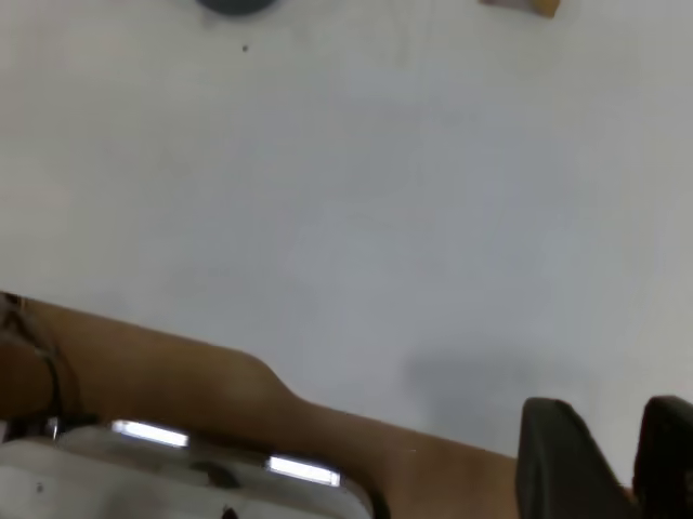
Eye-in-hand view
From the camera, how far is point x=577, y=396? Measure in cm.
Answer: 52.5
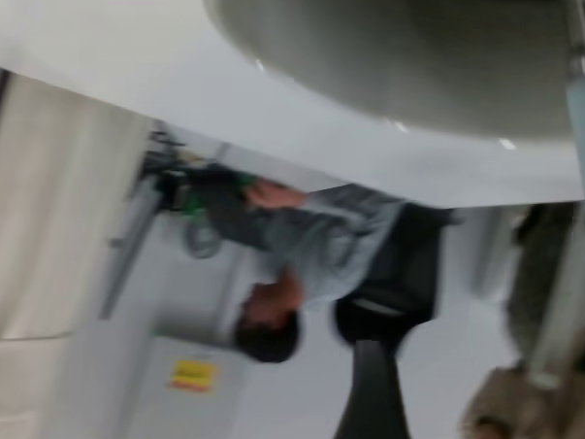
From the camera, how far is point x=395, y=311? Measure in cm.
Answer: 230.1
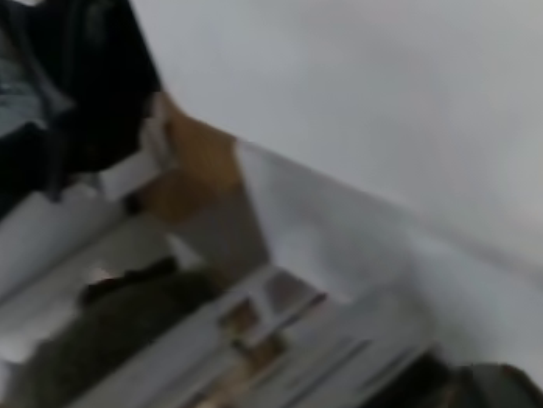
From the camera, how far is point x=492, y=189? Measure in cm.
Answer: 52.9
